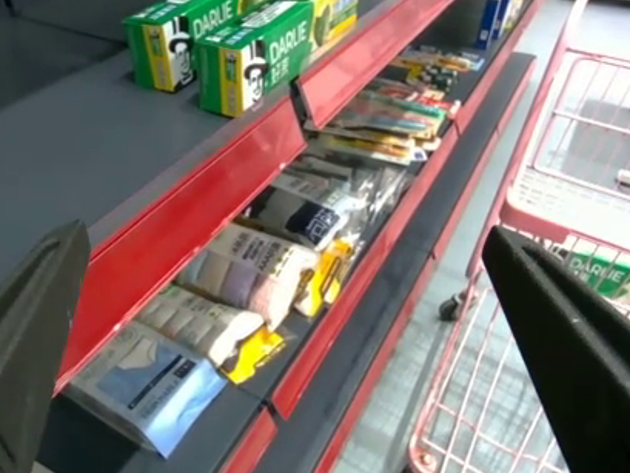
- required jaw opening for the toothpaste box @ (254,54): 5 cm
